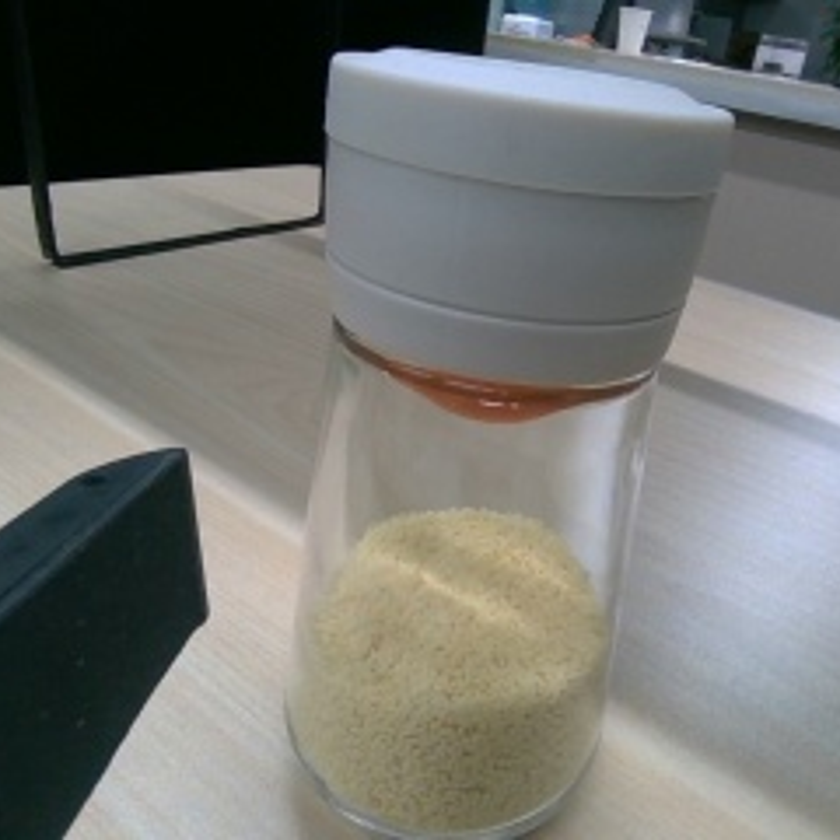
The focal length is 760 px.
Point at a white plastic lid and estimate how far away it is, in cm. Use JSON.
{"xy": [526, 176], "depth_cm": 9.6}
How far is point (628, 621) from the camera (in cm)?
22.9
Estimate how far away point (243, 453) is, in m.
0.281
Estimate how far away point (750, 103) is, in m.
1.559
